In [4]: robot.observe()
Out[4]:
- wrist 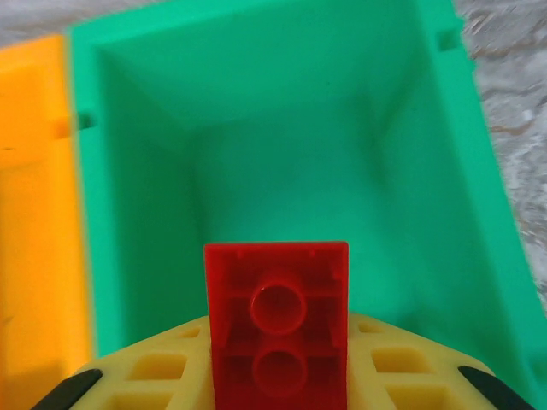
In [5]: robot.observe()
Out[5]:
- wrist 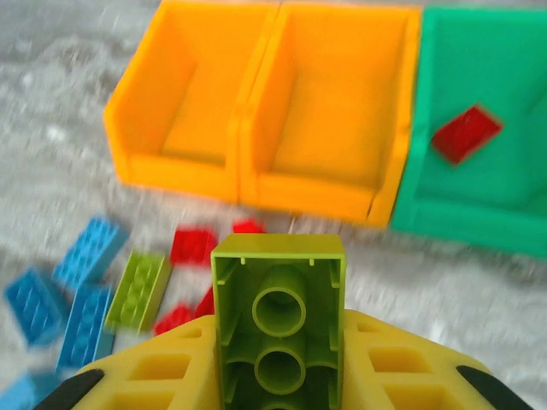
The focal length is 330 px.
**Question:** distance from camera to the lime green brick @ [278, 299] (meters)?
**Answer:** Approximately 0.091 metres.

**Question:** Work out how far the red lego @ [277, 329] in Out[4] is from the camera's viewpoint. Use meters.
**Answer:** Approximately 0.063 metres.

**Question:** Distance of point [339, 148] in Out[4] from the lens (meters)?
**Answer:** Approximately 0.167 metres.

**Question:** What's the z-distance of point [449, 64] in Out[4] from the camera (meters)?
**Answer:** Approximately 0.093 metres.

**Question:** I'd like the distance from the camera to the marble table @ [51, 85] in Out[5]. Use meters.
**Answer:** Approximately 0.414 metres.

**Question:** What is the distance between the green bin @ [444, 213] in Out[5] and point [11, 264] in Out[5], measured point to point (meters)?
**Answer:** Approximately 0.392 metres.

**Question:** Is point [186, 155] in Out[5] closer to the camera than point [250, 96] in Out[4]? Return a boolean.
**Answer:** False

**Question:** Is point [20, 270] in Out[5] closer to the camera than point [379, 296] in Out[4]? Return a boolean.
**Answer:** False

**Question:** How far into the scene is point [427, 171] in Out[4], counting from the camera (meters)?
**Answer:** Approximately 0.110 metres.

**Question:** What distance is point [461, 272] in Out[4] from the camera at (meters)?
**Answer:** Approximately 0.101 metres.

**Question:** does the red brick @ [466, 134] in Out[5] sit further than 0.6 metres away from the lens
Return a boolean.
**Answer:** False

